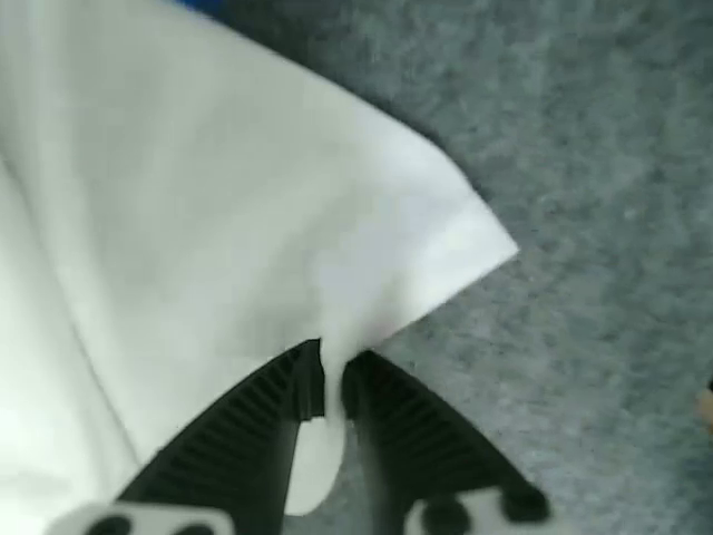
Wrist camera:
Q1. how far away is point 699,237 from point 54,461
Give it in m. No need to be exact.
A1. around 0.21 metres

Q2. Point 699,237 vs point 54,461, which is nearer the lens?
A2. point 699,237

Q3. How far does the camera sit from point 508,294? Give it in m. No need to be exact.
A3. around 0.13 metres

